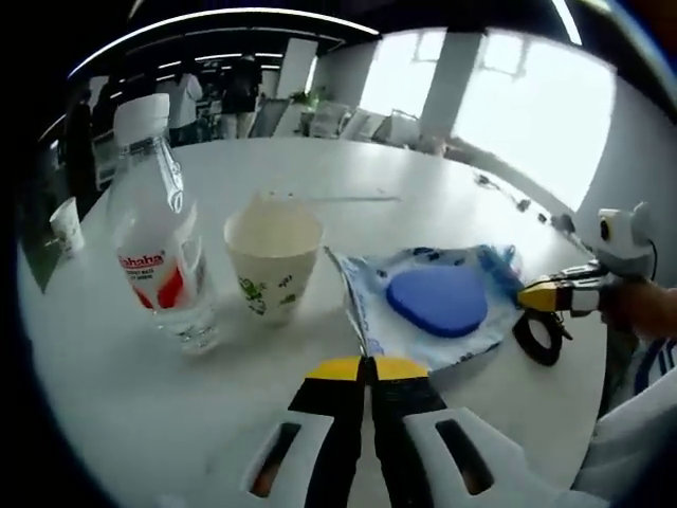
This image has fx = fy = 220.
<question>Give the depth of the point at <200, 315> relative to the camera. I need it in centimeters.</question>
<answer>Roughly 11.7 cm.</answer>
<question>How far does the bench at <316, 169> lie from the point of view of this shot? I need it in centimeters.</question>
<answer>I'd estimate 50.0 cm.</answer>
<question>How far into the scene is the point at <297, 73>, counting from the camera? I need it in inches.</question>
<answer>Maybe 144.8 in.</answer>
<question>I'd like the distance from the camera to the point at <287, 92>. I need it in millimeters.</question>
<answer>The depth is 3899 mm.</answer>
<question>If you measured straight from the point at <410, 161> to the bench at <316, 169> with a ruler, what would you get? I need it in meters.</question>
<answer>Around 0.511 m, point to point.</answer>
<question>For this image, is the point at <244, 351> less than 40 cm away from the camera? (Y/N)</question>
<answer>Y</answer>
